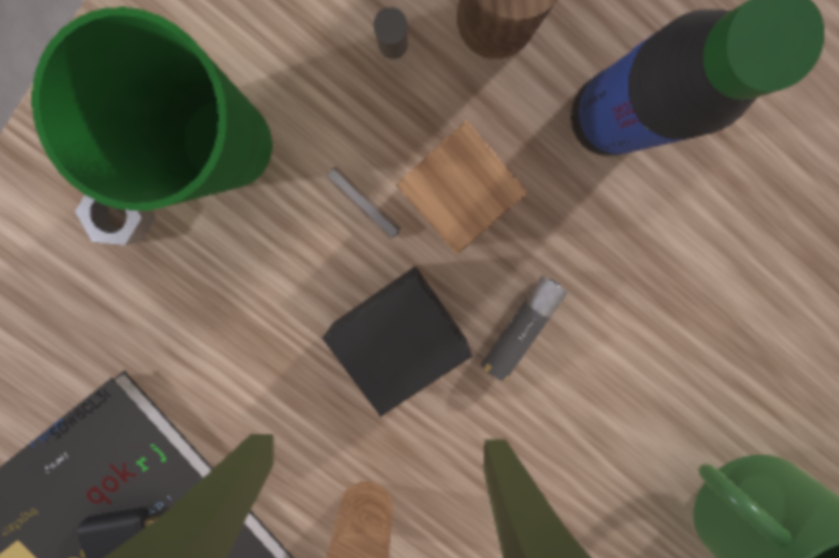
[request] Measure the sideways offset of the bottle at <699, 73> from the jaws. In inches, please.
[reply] It comes to 4 inches right.
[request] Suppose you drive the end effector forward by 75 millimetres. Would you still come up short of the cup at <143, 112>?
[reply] Yes
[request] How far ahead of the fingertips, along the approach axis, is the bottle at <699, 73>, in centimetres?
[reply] Close to 5 centimetres.
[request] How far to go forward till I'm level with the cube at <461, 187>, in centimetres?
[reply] Close to 12 centimetres.
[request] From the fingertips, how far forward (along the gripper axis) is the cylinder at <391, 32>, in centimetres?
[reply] Roughly 13 centimetres ahead of the tips.
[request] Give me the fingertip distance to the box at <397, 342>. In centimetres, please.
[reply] It measures 12 centimetres.
